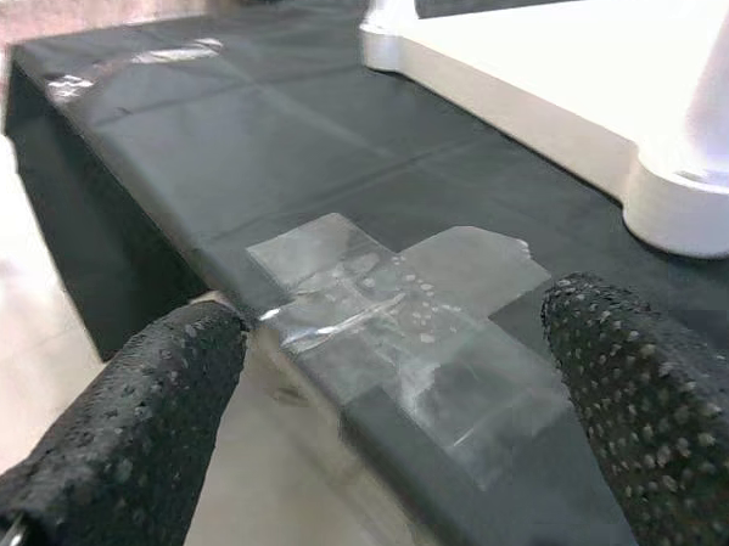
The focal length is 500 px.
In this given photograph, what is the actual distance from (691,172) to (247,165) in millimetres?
216

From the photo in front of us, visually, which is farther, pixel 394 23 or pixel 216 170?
pixel 394 23

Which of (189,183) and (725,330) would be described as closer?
(725,330)

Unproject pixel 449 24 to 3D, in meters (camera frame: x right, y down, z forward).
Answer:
(0.074, -0.215, 0.427)

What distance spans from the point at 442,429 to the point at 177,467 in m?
0.086

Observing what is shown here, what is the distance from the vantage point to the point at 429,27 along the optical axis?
0.407 meters

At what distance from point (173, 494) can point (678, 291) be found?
0.188 metres

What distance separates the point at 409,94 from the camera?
0.366 meters

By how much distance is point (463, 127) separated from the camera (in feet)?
1.032

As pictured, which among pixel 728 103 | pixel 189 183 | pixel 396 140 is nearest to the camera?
pixel 728 103

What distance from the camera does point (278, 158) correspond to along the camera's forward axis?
279 millimetres

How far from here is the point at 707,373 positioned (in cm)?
6.4

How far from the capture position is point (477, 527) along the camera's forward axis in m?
0.120

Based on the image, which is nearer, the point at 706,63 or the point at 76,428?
the point at 76,428

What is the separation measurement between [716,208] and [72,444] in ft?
0.779

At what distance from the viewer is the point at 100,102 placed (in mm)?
366

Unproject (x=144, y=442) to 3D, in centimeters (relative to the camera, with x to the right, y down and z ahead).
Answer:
(-2.8, 2.1, 6.2)

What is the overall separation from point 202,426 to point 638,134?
0.256m

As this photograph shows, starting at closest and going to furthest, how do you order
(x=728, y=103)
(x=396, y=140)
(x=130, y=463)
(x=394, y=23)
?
(x=130, y=463)
(x=728, y=103)
(x=396, y=140)
(x=394, y=23)

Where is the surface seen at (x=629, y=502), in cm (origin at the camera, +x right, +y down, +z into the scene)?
(3.8, 3.3, 7.2)

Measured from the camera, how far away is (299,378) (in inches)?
6.42

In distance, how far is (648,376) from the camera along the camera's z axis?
6.9 cm

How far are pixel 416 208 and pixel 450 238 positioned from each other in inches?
1.11
